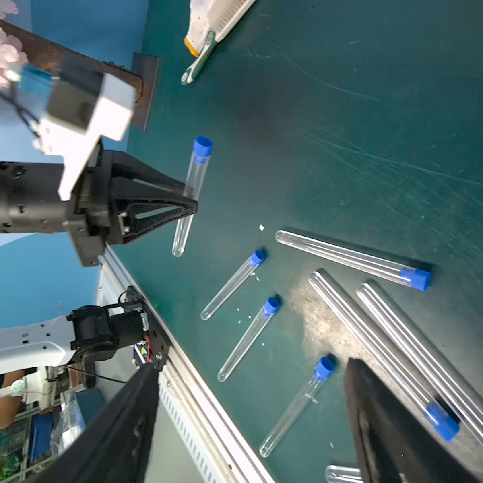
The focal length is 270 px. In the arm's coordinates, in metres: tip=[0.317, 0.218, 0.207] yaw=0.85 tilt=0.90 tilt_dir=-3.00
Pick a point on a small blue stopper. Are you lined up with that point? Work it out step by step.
Small blue stopper: pixel (419, 277)
Going straight down, the gripper lands at: (404, 300)
Error right in the picture ≈ 0.014 m
Error up in the picture ≈ 0.020 m
Picture right, in the arm's axes = (cos(yaw), sin(yaw)) = (cos(0.85), sin(0.85)) = (0.660, 0.751)
Picture up, in the arm's axes = (-sin(yaw), cos(yaw)) = (-0.751, 0.660)
Move = error right * picture right + error up * picture up = 0.014 * (0.660, 0.751) + 0.020 * (-0.751, 0.660) = (-0.006, 0.024) m
Goal = tip + move = (0.317, 0.218) + (-0.006, 0.024) = (0.311, 0.242) m
Length of the move = sqrt((-0.006)^2 + 0.024^2) = 0.025 m
Lined up (within 0.02 m)? 0.025 >= 0.02, so no
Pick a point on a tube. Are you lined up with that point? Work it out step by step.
Tube: pixel (265, 312)
Going straight down, the gripper lands at: (404, 300)
Error right in the picture ≈ -0.151 m
Error up in the picture ≈ -0.033 m
Picture right, in the arm's axes = (cos(yaw), sin(yaw)) = (cos(0.85), sin(0.85)) = (0.660, 0.751)
Picture up, in the arm's axes = (-sin(yaw), cos(yaw)) = (-0.751, 0.660)
Move = error right * picture right + error up * picture up = -0.151 * (0.660, 0.751) + (-0.033) * (-0.751, 0.660) = (-0.075, -0.135) m
Goal = tip + move = (0.317, 0.218) + (-0.075, -0.135) = (0.242, 0.083) m
Length of the move = sqrt((-0.075)^2 + (-0.135)^2) = 0.154 m
Lined up (within 0.02 m)? 0.154 >= 0.02, so no
